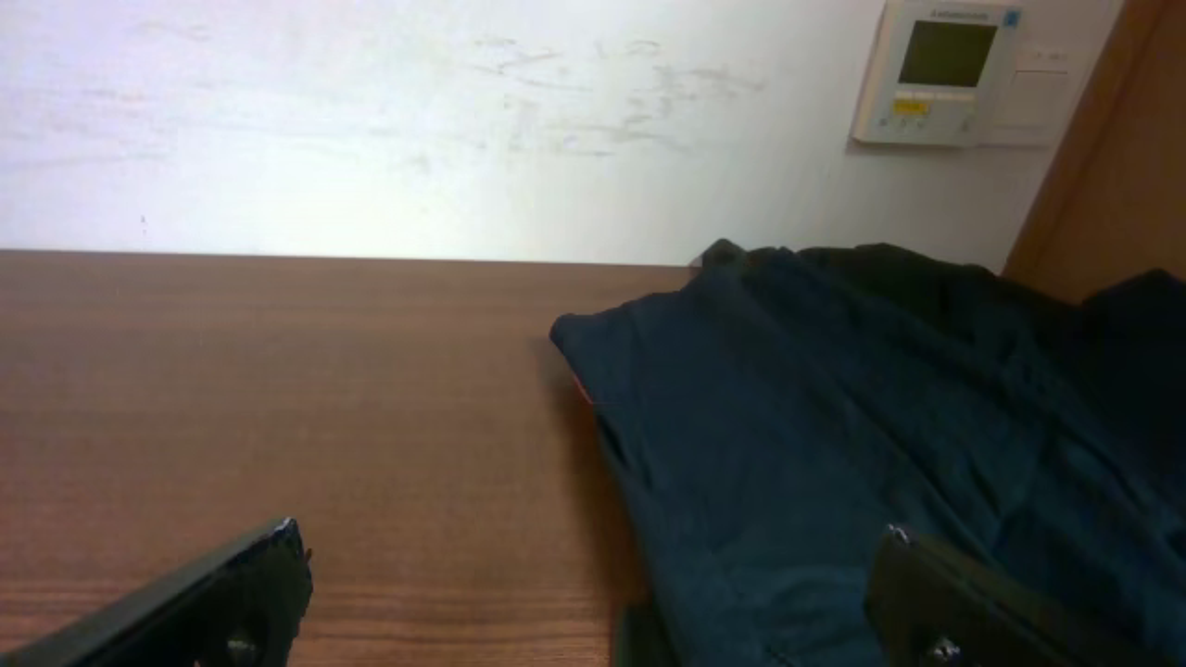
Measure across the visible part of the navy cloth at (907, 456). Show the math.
Physical size: about 28.0 cm
Opposite edges: (607, 459), (1119, 455)
Size in the image = sqrt((1119 - 607)^2 + (459 - 455)^2) = 512 px
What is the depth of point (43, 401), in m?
0.38
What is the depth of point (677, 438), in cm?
35.5
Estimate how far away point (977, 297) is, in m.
0.47
